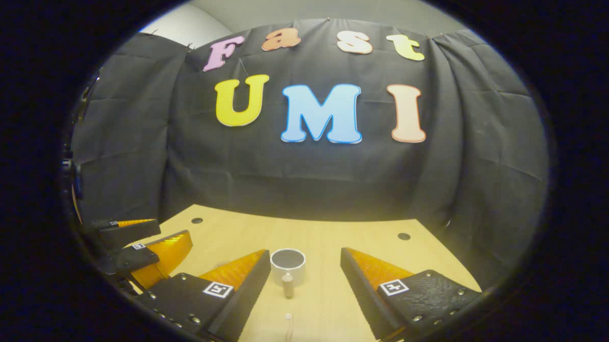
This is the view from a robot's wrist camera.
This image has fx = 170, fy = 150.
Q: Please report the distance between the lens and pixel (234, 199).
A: Measured from the camera, pixel (234, 199) is 32.5 in away.
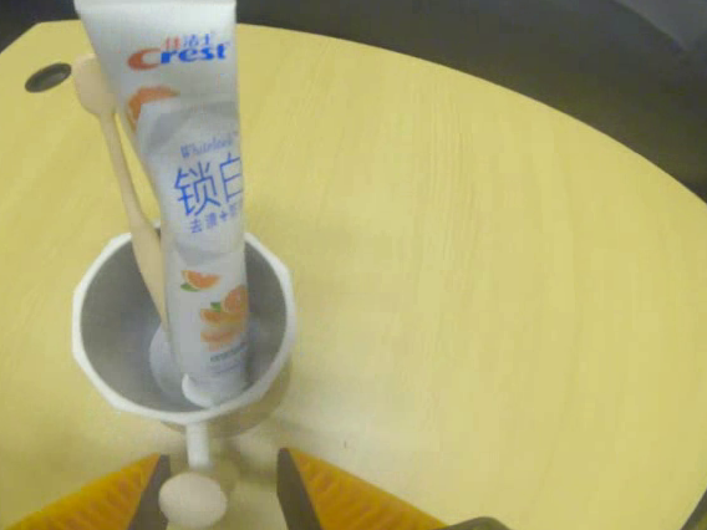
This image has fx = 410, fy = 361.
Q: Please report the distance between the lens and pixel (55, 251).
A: Measured from the camera, pixel (55, 251) is 10.3 in away.
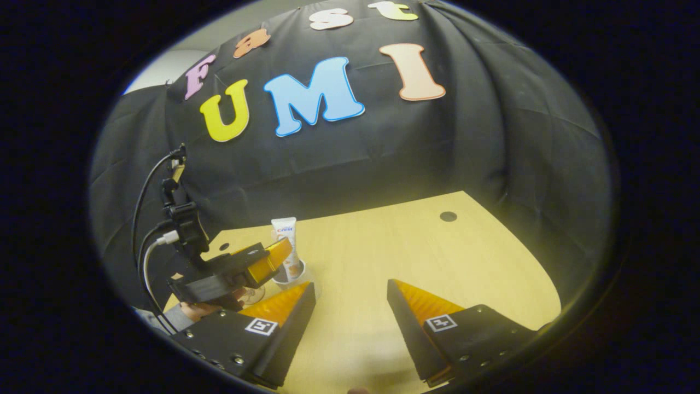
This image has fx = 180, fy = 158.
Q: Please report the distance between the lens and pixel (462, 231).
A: Measured from the camera, pixel (462, 231) is 15.9 in away.
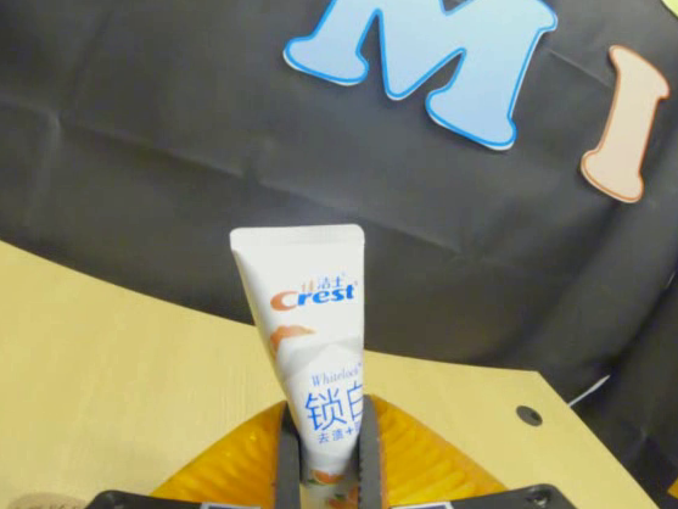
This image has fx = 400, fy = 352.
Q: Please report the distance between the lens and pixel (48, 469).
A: Measured from the camera, pixel (48, 469) is 8.0 in away.
